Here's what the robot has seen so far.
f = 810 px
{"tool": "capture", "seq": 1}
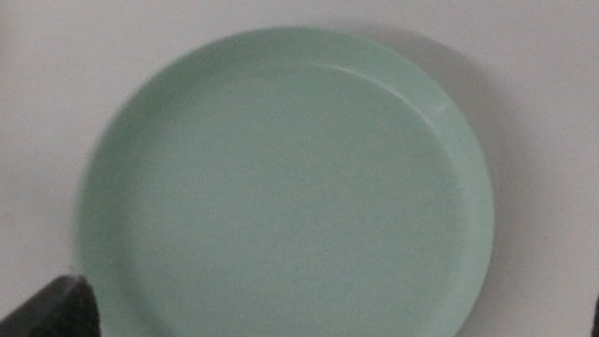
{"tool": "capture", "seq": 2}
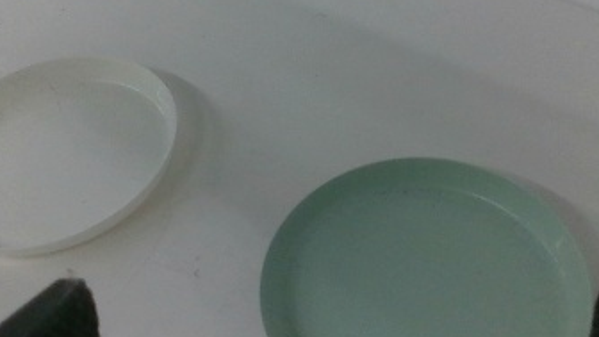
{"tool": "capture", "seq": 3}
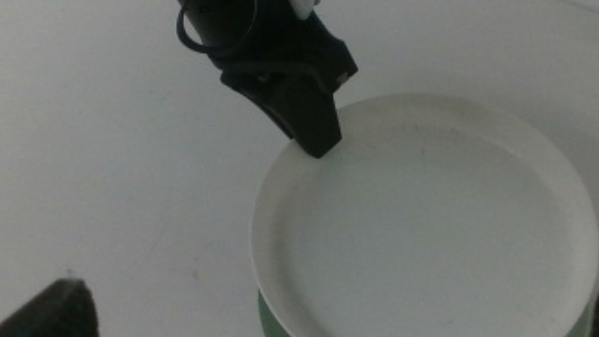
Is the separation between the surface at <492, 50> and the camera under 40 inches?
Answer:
Yes.
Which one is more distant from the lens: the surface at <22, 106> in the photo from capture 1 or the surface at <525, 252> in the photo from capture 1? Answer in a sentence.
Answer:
That would be the surface at <22, 106> in the photo from capture 1.
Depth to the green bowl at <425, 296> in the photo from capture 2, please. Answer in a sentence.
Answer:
That's 19.0 inches.
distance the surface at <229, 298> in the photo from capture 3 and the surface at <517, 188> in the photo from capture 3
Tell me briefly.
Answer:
Looks like 7.7 inches.
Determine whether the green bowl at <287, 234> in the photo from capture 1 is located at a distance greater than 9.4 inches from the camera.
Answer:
Yes.
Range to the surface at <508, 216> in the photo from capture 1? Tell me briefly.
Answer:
14.2 inches, roughly.
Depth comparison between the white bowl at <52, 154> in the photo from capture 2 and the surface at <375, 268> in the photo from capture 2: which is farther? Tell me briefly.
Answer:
The white bowl at <52, 154> in the photo from capture 2.
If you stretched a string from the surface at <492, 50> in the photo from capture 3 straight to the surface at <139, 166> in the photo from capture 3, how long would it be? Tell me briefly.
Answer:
Straight line: 11.0 inches.
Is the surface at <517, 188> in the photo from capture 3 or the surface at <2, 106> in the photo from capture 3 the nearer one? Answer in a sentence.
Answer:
The surface at <517, 188> in the photo from capture 3 is in front.
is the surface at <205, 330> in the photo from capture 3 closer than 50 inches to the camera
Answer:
Yes.
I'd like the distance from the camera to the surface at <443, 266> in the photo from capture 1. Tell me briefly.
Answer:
Roughly 14.0 inches.
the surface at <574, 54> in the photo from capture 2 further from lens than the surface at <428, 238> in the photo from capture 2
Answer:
Yes.
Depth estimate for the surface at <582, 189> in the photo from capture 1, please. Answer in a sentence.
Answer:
Its depth is about 14.2 inches.
